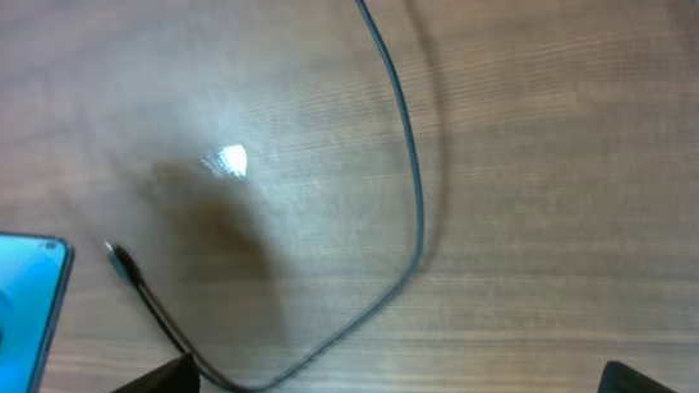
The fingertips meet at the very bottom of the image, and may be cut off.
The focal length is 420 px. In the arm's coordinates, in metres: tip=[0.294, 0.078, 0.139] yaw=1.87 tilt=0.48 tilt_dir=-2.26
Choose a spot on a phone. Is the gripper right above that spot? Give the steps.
Phone: pixel (32, 257)
Where the gripper would land: (472, 281)
Offset right in the picture ≈ -0.205 m
Offset up in the picture ≈ 0.016 m
Picture right, in the arm's axes = (cos(yaw), sin(yaw)) = (cos(1.87), sin(1.87)) = (-0.295, 0.956)
Picture up, in the arm's axes = (-sin(yaw), cos(yaw)) = (-0.956, -0.295)
Move = offset right * picture right + offset up * picture up = -0.205 * (-0.295, 0.956) + 0.016 * (-0.956, -0.295) = (0.045, -0.201) m
Target = tip + move = (0.294, 0.078) + (0.045, -0.201) = (0.339, -0.123) m
Length of the move = sqrt(0.045^2 + (-0.201)^2) = 0.206 m
Lined up (within 0.02 m)? 0.206 >= 0.02, so no
